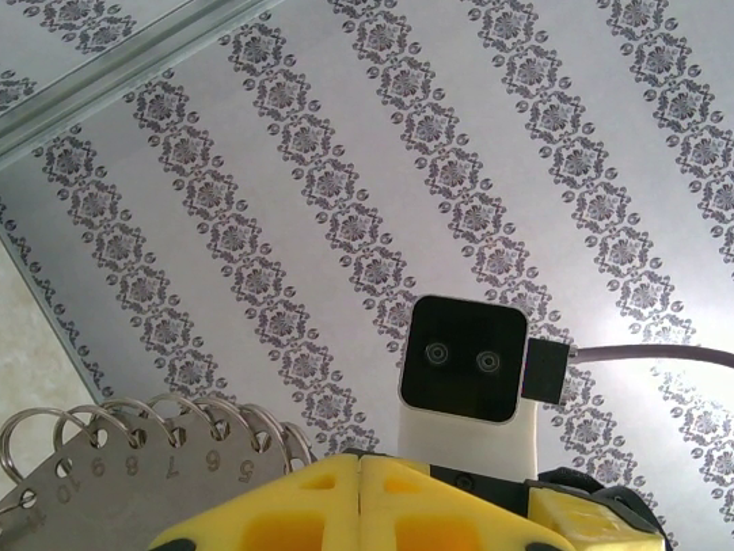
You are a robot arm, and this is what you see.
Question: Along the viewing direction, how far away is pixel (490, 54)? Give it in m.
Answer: about 0.630 metres

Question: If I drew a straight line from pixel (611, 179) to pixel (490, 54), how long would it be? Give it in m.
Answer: about 0.204 metres

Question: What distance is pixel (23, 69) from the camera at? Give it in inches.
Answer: about 22.1 inches

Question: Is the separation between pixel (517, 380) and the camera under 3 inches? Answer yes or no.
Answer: no

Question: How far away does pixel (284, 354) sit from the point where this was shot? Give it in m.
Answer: about 0.660 metres

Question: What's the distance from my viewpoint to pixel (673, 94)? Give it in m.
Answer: about 0.627 metres

